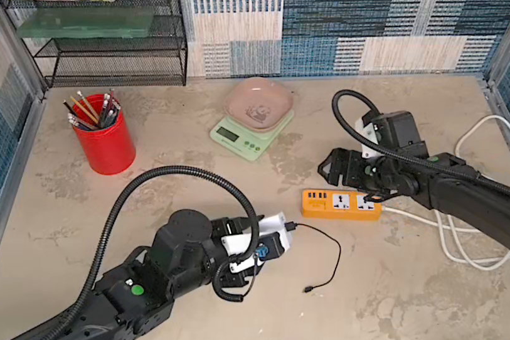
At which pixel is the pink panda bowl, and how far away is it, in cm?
(258, 103), 112.4 cm
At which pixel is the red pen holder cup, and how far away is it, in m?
(99, 123), 1.002 m
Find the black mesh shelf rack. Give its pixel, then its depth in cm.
(115, 14), 107.3 cm
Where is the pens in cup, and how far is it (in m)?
(90, 111), 0.997 m
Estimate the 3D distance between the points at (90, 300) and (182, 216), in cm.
14.5
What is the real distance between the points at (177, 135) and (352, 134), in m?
0.526
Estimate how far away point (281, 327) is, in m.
0.845
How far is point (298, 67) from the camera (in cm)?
125.0
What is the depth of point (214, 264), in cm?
66.1
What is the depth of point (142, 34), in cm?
95.6
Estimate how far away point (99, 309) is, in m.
0.551
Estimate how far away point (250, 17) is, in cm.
112.6
